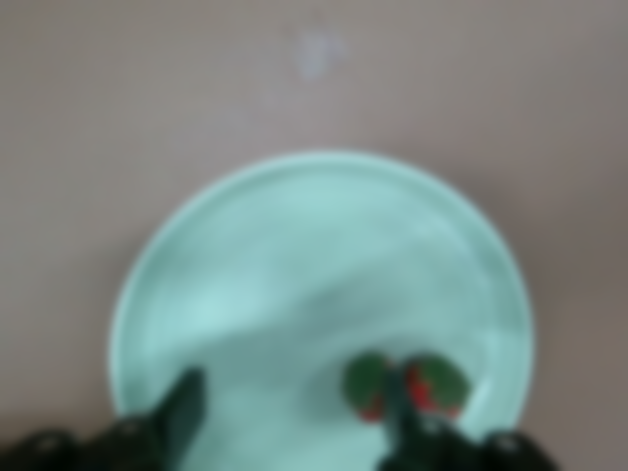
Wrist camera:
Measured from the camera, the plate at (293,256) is 0.190 m away.
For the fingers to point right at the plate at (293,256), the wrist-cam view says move up.
